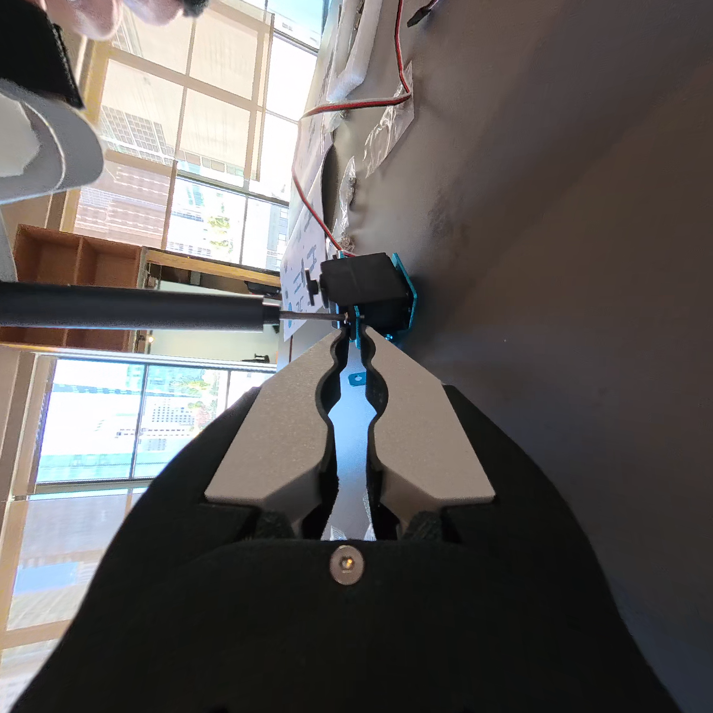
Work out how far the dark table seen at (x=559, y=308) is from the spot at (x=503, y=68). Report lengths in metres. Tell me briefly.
approx 0.11 m

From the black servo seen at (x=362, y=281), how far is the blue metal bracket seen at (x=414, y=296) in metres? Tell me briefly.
About 0.03 m apart.

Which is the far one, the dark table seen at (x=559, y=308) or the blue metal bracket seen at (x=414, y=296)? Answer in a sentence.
The blue metal bracket is the farther one.

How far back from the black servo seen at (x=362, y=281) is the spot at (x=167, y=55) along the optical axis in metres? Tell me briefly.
About 3.26 m further away.

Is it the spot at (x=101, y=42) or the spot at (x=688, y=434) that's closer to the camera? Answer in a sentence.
The nearer one is the spot at (x=688, y=434).

